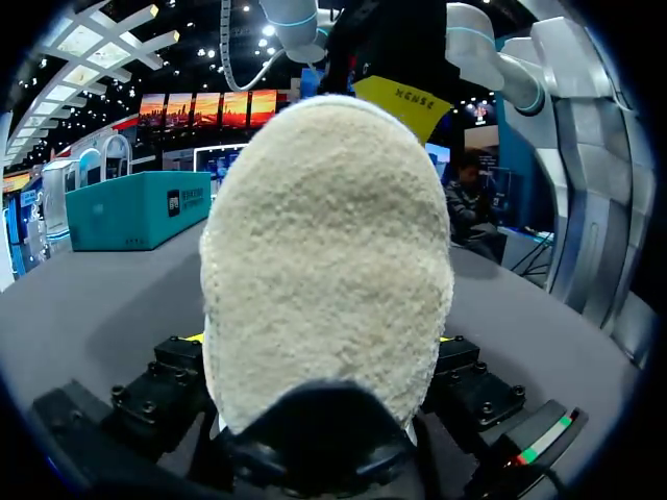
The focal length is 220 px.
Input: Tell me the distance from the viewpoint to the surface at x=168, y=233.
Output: about 35.8cm
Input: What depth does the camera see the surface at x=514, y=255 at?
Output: about 80.2cm
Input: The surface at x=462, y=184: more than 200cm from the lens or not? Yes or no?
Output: no
